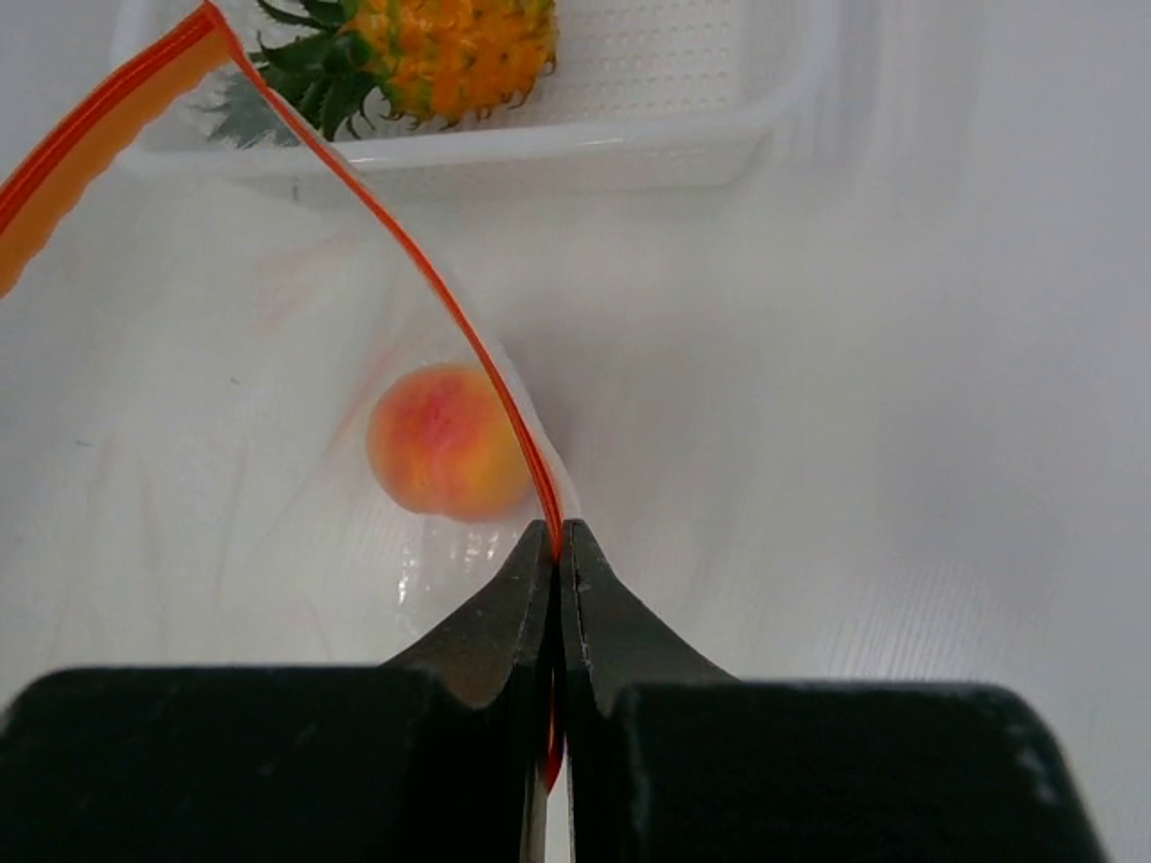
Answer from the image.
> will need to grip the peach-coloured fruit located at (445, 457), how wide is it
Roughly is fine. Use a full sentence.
The breadth of the peach-coloured fruit located at (445, 457) is about 7cm.
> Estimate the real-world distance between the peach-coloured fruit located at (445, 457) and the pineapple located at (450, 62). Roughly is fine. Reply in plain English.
Straight-line distance, the peach-coloured fruit located at (445, 457) to the pineapple located at (450, 62): 19cm.
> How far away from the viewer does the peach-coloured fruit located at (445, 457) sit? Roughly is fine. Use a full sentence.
In this image, the depth of the peach-coloured fruit located at (445, 457) is roughly 31cm.
